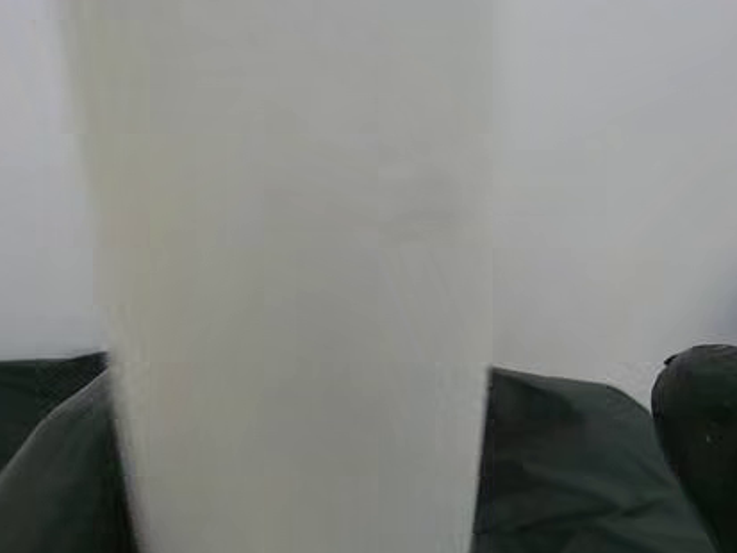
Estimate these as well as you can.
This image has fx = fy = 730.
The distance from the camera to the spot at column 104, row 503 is 0.064 m.
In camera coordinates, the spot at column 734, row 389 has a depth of 0.080 m.
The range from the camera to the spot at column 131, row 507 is 0.066 m.
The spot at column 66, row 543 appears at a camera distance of 0.060 m.
